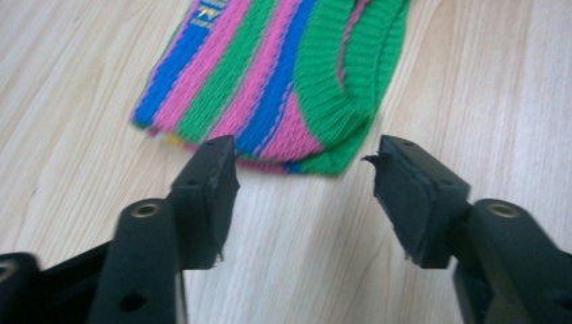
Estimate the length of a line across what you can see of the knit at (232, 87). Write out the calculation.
True size ≈ 12.8 cm
Edges: (146, 87), (386, 87)
Size in the image = 386 - 146 = 240 px
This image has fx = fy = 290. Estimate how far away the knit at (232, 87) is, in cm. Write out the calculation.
Depth = focal length · true size / size in the image = 290 · 12.8 / 240 = 15.5 cm
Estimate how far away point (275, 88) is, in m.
0.153
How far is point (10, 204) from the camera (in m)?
0.204
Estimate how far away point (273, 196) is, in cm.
15.2
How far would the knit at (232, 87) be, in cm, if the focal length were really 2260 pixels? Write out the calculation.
Depth = focal length · true size / size in the image = 2260 · 12.8 / 240 = 120.5 cm
